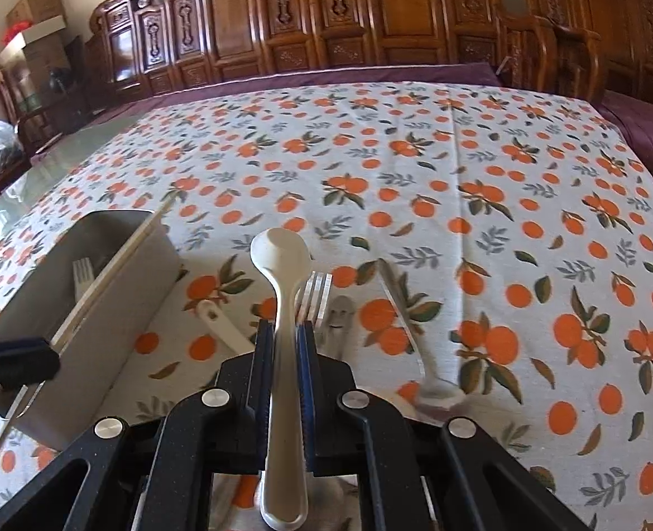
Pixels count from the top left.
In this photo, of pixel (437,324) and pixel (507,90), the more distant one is pixel (507,90).
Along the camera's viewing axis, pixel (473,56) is 957 millimetres out.
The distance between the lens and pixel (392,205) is 307 millimetres.
